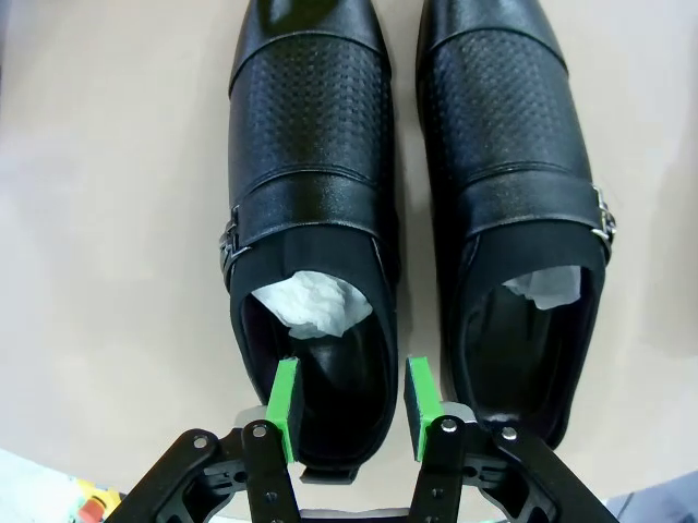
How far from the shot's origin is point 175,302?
0.25 m

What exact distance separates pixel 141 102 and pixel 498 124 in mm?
212

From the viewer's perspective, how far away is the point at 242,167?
162mm

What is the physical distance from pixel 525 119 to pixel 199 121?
181 mm

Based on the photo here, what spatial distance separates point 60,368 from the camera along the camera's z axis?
0.930ft

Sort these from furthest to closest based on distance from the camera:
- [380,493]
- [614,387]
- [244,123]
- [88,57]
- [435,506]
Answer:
[380,493] > [614,387] > [88,57] > [244,123] > [435,506]

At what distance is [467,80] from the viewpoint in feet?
0.51

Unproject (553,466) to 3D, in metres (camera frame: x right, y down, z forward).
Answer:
(0.052, 0.050, 0.083)

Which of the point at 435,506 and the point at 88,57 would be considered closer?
the point at 435,506

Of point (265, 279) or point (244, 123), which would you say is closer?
point (265, 279)

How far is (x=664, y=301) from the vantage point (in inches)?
8.87

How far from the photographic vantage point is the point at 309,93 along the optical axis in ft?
0.51

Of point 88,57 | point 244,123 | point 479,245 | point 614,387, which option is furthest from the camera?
point 614,387

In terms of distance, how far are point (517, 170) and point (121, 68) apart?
0.809 ft

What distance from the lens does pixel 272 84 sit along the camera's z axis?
160mm

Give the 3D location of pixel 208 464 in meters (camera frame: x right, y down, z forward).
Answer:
(-0.036, 0.050, 0.090)

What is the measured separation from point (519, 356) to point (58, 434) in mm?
435

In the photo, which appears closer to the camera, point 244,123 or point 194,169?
point 244,123

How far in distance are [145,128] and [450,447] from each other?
24.4cm

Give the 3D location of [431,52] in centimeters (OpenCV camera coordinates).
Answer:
(3.9, -10.4, 16.6)

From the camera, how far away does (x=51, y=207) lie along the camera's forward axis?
0.787ft

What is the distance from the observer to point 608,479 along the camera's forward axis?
277mm

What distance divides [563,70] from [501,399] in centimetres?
17.3
